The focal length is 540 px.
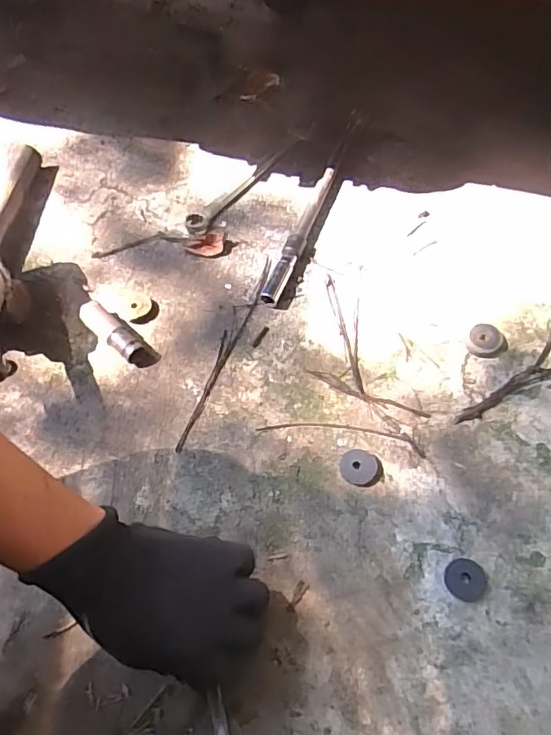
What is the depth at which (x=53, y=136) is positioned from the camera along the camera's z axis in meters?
0.733

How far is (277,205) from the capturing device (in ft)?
2.100

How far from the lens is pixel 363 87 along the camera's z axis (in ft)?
2.586

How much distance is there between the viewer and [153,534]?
1.230 ft

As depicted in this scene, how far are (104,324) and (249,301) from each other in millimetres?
149

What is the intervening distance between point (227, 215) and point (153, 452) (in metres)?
0.301

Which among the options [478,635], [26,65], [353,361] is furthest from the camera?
[26,65]

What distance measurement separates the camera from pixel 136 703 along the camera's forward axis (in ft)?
1.276

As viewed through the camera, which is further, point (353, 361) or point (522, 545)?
point (353, 361)

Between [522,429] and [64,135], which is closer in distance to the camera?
[522,429]

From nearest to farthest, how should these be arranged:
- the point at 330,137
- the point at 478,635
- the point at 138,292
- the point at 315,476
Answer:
the point at 478,635 < the point at 315,476 < the point at 138,292 < the point at 330,137

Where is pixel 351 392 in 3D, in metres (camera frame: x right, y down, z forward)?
(0.072, 0.023, 0.507)

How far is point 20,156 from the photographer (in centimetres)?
66.8

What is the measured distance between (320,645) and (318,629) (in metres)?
0.011

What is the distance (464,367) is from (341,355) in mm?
117

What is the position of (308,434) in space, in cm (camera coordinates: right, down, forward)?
(3.0, 6.1, 48.8)

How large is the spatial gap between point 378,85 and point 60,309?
0.552 meters

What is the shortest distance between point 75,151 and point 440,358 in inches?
21.30

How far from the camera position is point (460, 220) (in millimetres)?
611

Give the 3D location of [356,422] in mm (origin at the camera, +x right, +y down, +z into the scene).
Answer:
(74, 50, 491)

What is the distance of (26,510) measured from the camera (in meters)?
0.308

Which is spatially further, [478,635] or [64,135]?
[64,135]

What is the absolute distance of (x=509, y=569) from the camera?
0.421 metres
